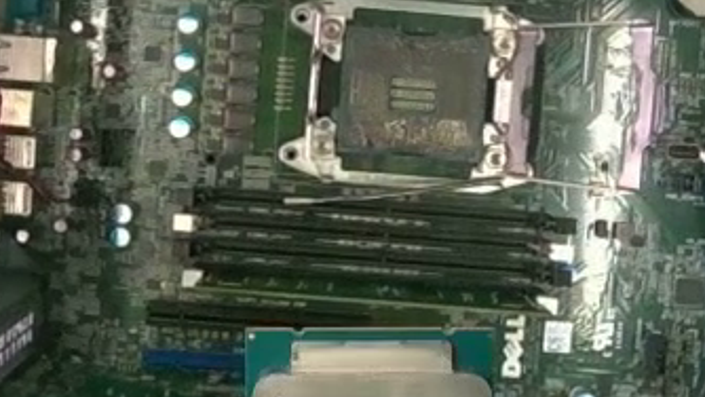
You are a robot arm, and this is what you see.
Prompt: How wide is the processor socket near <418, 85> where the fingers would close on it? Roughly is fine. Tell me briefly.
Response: The processor socket near <418, 85>: about 9 cm.

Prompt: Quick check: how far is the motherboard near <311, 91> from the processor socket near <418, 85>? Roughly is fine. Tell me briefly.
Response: About 4 cm.

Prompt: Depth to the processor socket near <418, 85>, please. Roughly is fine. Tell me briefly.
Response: 34 cm or so.

